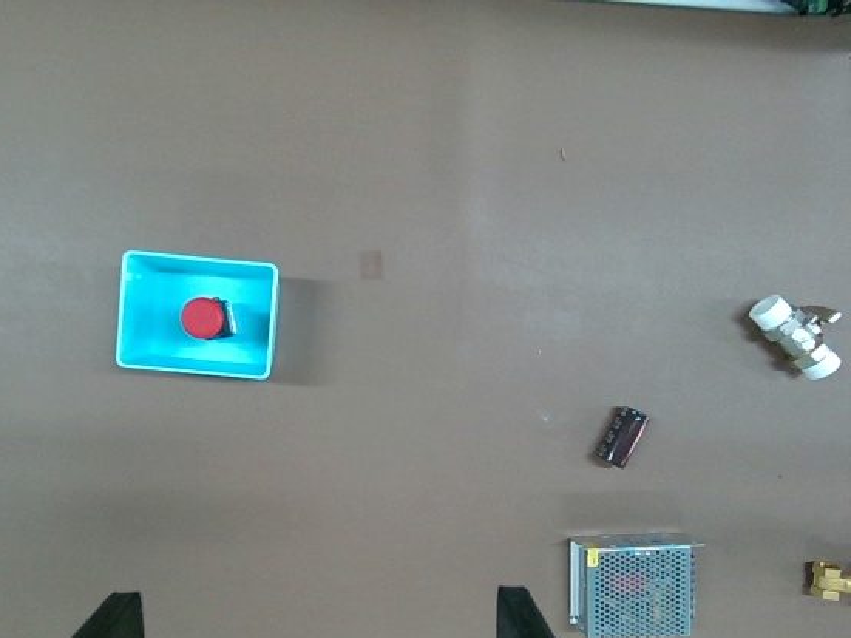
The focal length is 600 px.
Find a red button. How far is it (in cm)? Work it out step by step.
Location: (204, 315)
Edge pixels: (181, 318), (224, 318)
Size in pixels = 224 - 181 = 43 px
Actual size ≈ 3.9 cm
Distance from the camera = focal length * actual size / size in pixels = 600 * 3.9 / 43 = 54.4 cm
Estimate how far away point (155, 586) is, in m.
0.640
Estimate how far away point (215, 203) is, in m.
0.617
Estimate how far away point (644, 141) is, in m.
0.620
